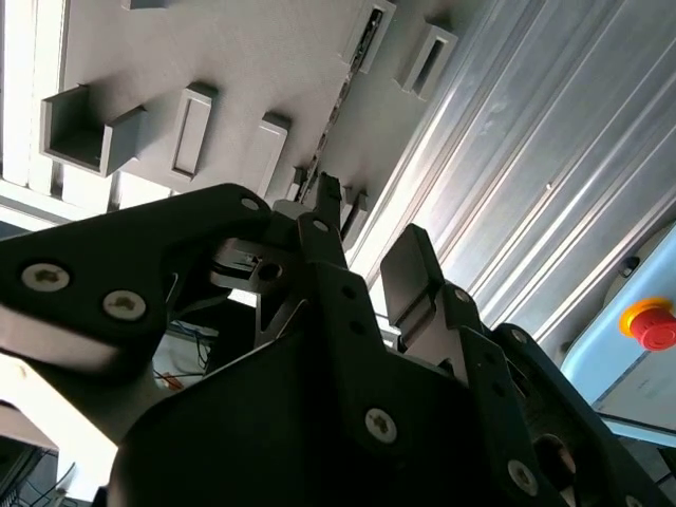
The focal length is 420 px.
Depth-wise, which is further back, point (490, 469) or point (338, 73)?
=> point (338, 73)
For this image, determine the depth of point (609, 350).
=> approximately 31.6 cm
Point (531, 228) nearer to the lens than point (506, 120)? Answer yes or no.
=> no
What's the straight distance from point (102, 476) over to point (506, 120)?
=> approximately 27.3 cm
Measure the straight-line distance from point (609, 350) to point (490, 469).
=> approximately 31.0 cm
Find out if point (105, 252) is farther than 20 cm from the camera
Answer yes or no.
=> no
